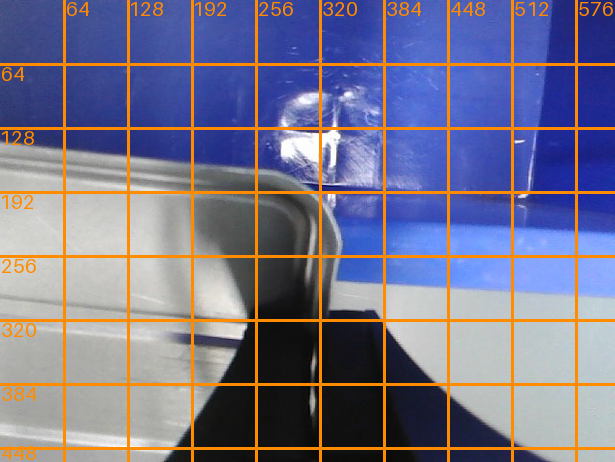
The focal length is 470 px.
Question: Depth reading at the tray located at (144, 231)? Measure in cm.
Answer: 13.0

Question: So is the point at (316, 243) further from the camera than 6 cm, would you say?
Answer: yes

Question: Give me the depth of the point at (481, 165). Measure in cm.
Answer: 28.7

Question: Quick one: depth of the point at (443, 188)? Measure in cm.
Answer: 28.6

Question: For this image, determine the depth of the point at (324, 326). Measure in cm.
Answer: 10.4

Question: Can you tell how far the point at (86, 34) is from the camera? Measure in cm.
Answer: 26.9

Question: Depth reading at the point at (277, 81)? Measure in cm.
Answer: 27.5

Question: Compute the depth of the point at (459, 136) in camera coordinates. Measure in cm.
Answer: 28.6

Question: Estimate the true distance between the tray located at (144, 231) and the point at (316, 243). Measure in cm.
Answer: 4.8

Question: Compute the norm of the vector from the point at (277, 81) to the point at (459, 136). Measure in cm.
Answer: 11.3

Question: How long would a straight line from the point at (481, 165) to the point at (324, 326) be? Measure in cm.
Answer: 21.6

